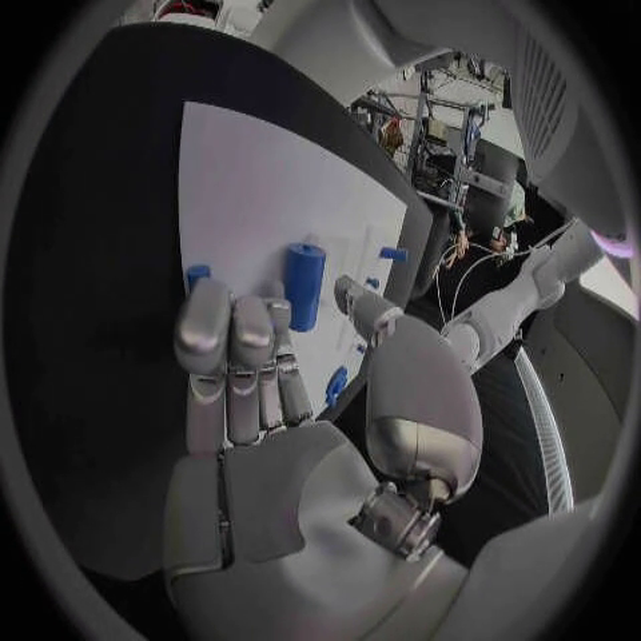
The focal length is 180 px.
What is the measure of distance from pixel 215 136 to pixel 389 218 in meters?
0.273

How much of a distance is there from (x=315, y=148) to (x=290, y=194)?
41mm

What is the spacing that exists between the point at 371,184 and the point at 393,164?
0.230ft

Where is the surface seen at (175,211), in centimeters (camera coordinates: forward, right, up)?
(8.0, -8.3, 5.1)

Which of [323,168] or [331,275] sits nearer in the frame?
[323,168]

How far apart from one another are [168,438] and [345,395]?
482 mm

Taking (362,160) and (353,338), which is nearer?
(362,160)

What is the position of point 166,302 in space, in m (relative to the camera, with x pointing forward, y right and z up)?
(0.095, -0.100, 0.009)

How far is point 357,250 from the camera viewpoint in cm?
23.2

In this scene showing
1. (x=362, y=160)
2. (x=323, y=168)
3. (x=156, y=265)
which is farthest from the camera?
(x=362, y=160)

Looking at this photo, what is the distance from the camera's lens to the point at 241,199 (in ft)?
0.342

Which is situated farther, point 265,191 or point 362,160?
point 362,160

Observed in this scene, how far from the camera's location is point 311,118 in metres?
0.111

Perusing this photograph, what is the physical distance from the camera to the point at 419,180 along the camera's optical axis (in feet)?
3.413

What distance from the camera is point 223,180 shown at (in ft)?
0.298

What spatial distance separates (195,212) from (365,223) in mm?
200

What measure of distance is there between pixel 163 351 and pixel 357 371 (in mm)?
461

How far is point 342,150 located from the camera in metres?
0.147

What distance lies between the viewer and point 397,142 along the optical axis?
109.6 cm

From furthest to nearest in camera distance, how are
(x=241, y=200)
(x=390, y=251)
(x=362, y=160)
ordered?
(x=390, y=251) → (x=362, y=160) → (x=241, y=200)

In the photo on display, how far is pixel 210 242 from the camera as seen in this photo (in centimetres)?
10.1

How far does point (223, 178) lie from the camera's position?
0.090m

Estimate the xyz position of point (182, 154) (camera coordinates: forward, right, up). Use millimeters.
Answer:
(67, -74, 73)
